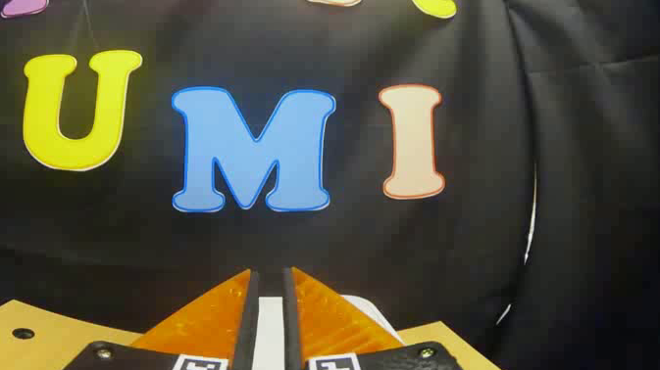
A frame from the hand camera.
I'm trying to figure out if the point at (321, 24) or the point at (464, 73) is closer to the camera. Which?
The point at (321, 24)
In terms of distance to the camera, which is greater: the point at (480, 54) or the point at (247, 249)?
The point at (480, 54)
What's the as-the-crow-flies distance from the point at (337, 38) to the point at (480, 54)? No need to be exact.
18 inches
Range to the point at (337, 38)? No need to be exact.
26 inches
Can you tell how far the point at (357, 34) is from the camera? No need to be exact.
26 inches
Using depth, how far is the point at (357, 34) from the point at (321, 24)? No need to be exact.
4 inches
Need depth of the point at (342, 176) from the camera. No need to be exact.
27 inches
